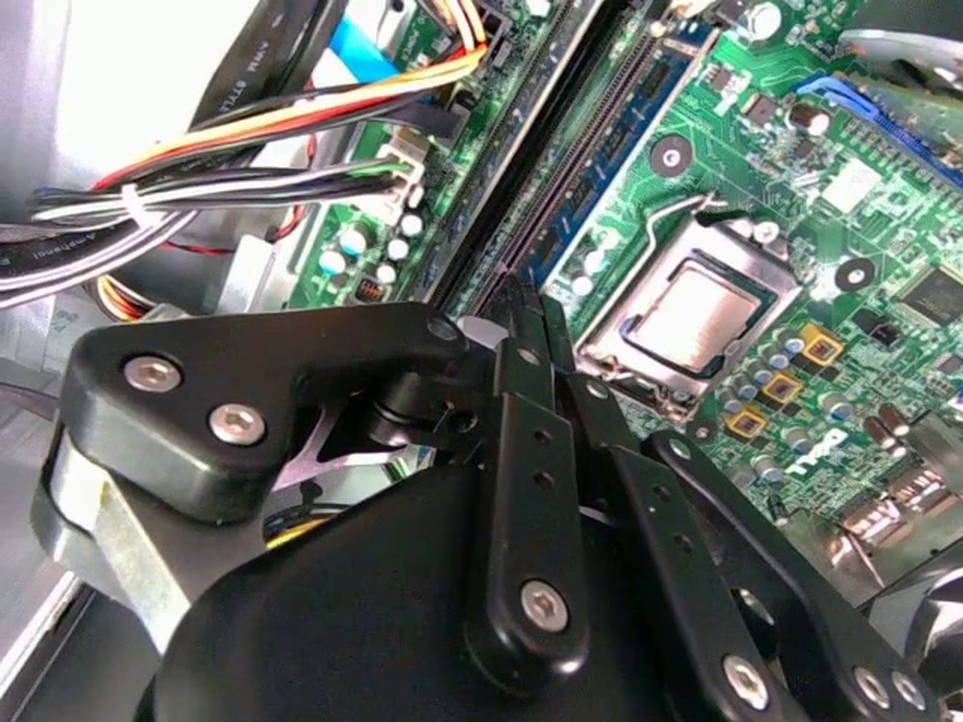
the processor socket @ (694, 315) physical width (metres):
0.063
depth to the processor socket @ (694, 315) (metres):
0.192
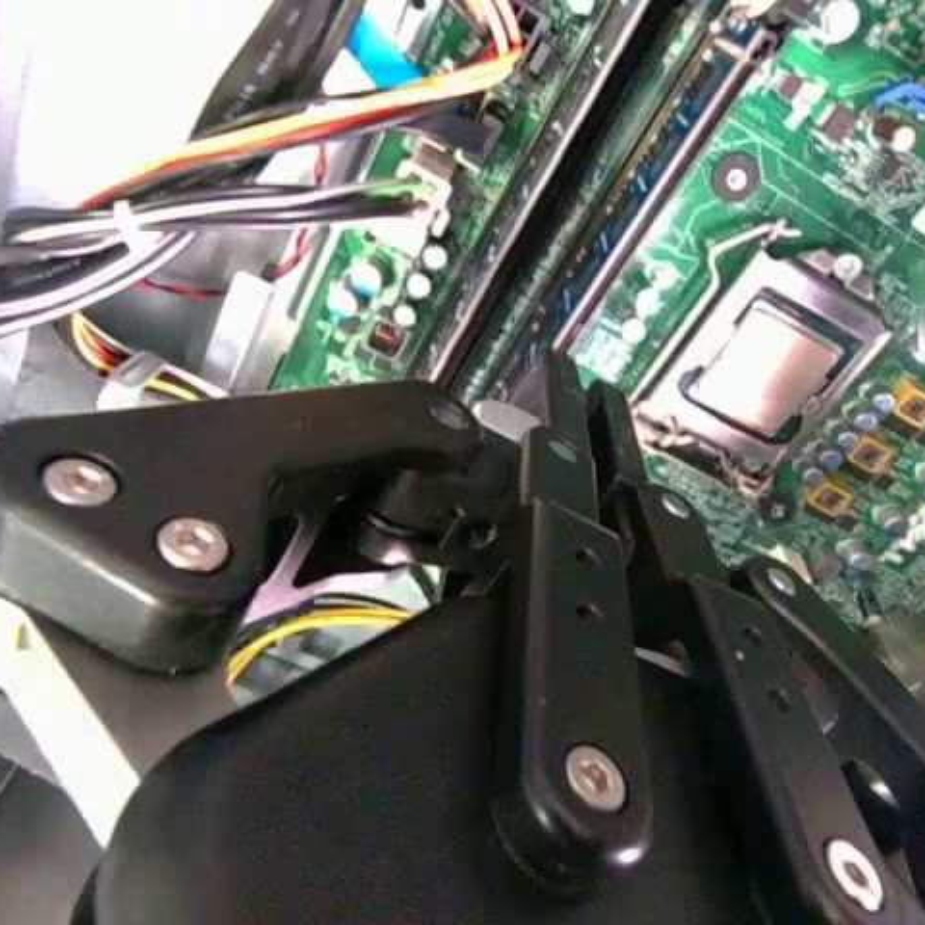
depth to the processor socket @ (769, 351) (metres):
0.207
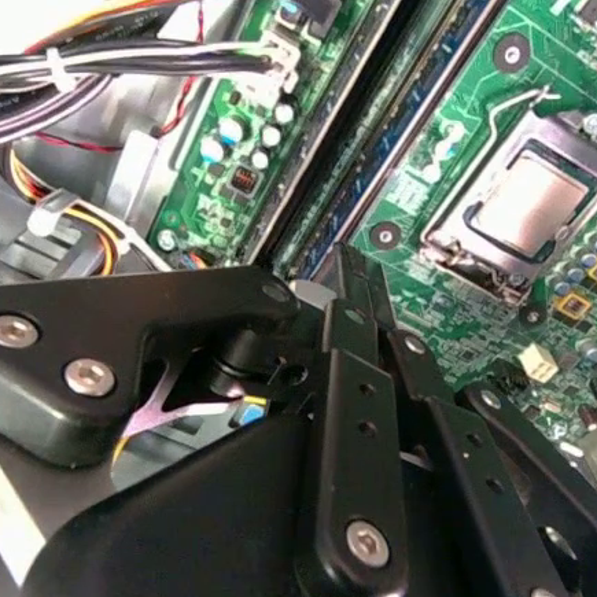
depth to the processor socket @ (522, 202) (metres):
0.198
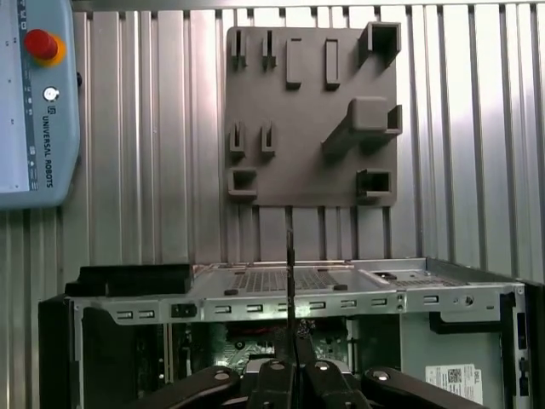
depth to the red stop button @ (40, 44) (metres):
0.351
